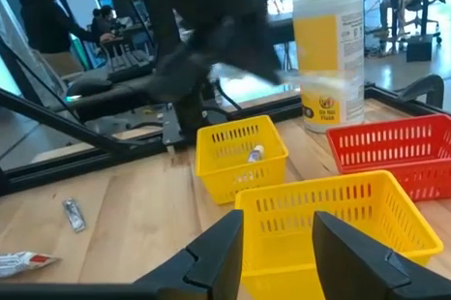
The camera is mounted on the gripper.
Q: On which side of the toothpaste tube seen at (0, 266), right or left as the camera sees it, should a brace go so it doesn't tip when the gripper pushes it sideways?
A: Left
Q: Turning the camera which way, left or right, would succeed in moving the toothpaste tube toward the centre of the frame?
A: Left
